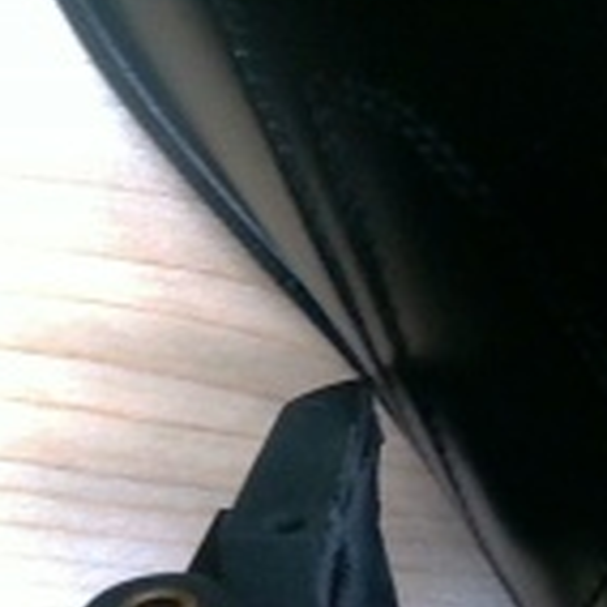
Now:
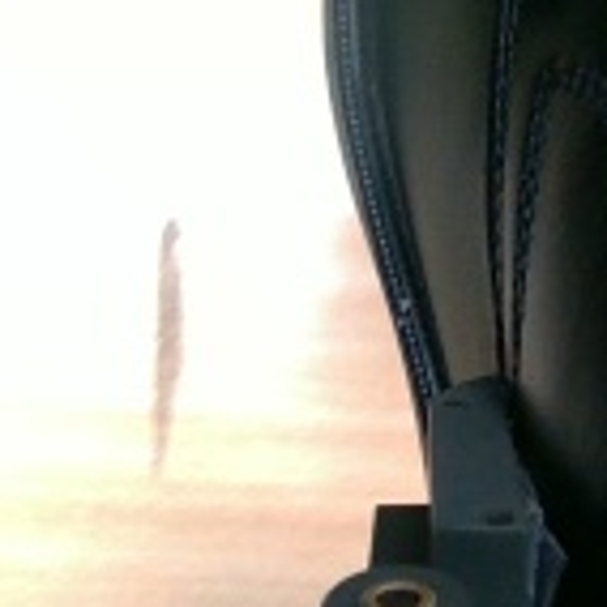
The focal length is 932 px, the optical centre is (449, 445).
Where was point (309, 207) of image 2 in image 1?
out of view
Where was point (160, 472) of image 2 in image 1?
out of view
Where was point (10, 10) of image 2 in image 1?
out of view
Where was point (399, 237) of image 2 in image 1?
moved
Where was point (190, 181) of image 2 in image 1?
out of view
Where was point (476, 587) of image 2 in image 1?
on the gripper
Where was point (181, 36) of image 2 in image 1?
out of view
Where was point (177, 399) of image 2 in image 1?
out of view
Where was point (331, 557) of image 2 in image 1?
out of view
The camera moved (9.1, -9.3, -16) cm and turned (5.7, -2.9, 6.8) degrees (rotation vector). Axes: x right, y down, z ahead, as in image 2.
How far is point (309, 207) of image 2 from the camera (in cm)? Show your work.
In image 1: out of view, so can't triangulate
Estimated depth ≈ 31.6 cm
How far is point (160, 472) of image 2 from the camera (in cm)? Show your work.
In image 1: out of view, so can't triangulate
Estimated depth ≈ 31.8 cm
